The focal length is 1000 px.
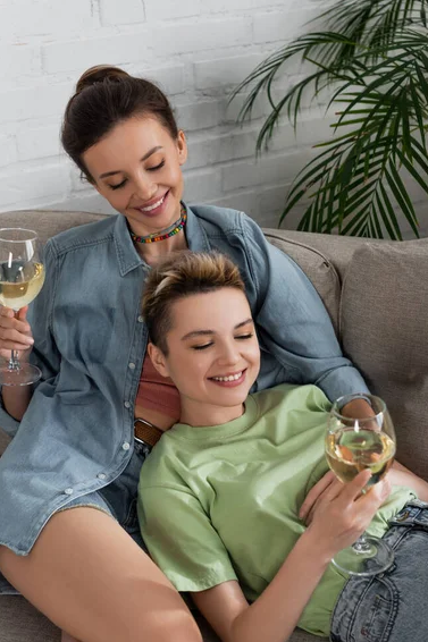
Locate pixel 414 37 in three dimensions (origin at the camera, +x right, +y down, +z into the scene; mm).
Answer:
(569, -802, 2824)

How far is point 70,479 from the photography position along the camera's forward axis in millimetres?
1827

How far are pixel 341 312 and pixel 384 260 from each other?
5.6 inches

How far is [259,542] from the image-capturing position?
67.3 inches

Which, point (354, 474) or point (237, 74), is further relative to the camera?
point (237, 74)

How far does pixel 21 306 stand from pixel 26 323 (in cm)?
4

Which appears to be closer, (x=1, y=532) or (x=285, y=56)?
(x=1, y=532)

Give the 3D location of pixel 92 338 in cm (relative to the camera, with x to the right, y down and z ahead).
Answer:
(-25, 4, 202)

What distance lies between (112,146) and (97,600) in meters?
0.84

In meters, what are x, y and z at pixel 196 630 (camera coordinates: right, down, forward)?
(-0.03, 0.50, 1.61)

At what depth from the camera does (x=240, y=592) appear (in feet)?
5.47

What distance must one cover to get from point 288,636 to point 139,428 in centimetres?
53

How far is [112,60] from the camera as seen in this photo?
2.67 meters

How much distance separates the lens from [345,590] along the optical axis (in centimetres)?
165

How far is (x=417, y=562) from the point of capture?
1654 mm

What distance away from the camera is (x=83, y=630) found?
1622 mm

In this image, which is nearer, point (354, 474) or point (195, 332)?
point (354, 474)

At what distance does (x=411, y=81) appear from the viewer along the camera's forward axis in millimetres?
2574

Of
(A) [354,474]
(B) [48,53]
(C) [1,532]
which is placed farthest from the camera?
(B) [48,53]

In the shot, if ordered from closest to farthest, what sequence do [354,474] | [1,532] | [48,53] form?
1. [354,474]
2. [1,532]
3. [48,53]

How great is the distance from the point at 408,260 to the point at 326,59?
1.28 metres

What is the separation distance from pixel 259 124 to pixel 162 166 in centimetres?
117

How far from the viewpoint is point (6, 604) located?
6.05 feet
